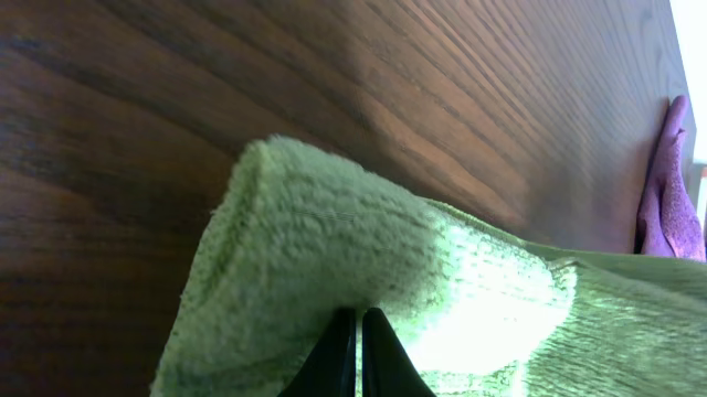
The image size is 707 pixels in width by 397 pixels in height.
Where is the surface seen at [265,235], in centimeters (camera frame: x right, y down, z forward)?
(-2.0, 0.8, 7.7)

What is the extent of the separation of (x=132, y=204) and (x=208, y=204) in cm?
1.6

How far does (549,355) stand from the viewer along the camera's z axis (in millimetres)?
151

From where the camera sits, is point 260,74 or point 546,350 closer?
point 260,74

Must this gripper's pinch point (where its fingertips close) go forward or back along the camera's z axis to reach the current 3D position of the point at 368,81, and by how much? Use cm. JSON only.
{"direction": "forward", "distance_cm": 1.8}

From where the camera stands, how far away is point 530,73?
0.625 feet

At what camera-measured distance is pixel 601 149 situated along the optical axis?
28.9cm

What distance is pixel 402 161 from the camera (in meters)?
0.128

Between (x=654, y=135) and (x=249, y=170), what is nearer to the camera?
(x=249, y=170)

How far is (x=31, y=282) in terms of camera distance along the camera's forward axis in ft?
0.210

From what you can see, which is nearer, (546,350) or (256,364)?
(256,364)

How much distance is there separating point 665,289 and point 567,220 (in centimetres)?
12.1

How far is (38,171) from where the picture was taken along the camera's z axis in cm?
6.3

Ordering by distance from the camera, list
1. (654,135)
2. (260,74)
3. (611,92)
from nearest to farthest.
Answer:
1. (260,74)
2. (611,92)
3. (654,135)

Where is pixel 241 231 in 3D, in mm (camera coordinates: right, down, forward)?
(-25, 7, 77)

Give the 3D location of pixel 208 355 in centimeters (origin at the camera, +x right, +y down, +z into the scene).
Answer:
(-3.3, 3.4, 7.8)

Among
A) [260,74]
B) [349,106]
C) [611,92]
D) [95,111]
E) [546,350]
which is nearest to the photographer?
[95,111]

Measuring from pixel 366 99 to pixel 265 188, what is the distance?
0.170 feet

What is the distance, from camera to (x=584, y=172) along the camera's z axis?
264 millimetres

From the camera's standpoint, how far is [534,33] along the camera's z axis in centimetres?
18.9

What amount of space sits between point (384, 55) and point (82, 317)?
106mm

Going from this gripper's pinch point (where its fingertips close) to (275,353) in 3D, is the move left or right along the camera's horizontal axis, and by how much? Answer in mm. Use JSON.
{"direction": "left", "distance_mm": 18}

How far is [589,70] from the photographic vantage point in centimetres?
25.2

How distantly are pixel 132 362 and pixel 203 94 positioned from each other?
60 millimetres

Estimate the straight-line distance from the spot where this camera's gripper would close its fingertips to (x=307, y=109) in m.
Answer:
0.060

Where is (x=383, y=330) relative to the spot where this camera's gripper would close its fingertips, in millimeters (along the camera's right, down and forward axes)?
(7, -5, -17)

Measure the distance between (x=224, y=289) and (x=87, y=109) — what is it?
1.73 inches
